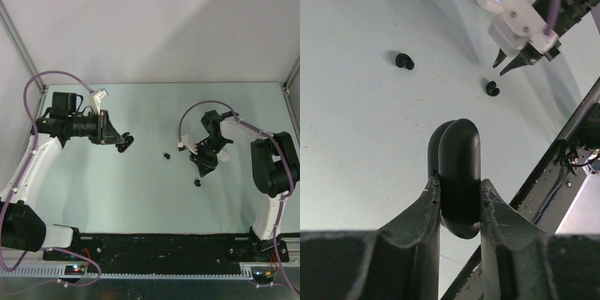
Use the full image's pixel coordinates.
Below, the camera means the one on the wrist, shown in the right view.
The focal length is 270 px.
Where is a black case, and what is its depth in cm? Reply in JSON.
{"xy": [457, 150], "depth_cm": 13.6}
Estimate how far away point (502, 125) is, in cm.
48.8
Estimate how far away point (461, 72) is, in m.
0.44
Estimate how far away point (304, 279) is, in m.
0.03
